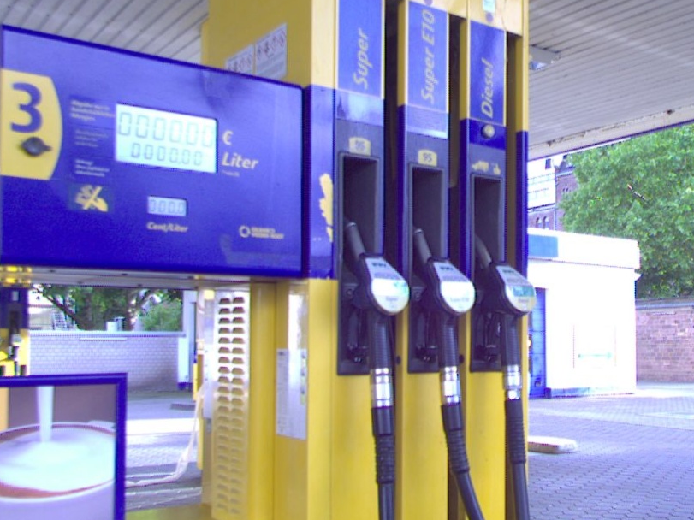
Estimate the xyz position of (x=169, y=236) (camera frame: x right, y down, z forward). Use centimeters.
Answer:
(-29, -4, 149)

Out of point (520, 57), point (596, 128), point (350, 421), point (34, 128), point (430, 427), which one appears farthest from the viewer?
point (350, 421)

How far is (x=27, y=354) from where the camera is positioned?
26.0ft

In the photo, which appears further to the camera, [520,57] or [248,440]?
[248,440]

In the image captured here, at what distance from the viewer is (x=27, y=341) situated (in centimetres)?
791

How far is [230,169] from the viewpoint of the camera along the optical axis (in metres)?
1.38

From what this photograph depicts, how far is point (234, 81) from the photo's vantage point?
1.40 m

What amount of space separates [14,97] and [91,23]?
204 mm

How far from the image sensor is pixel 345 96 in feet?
5.69

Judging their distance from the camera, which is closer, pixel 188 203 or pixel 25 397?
pixel 188 203

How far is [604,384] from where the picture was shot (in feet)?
78.1

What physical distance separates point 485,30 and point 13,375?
7.61 m

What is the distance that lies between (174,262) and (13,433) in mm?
7499

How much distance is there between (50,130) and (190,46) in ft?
0.88

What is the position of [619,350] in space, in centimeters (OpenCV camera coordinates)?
(807, 257, 2422)

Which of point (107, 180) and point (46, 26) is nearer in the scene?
point (107, 180)

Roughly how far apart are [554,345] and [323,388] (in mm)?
6426

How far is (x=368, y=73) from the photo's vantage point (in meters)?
1.80

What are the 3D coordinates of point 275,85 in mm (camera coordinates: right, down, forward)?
(-110, -272, 1427)

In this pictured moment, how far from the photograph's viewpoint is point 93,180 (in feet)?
4.17

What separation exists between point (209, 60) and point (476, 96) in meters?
0.80

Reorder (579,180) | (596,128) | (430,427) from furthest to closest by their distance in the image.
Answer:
(579,180), (596,128), (430,427)

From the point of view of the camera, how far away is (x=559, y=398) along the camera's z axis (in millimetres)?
22231
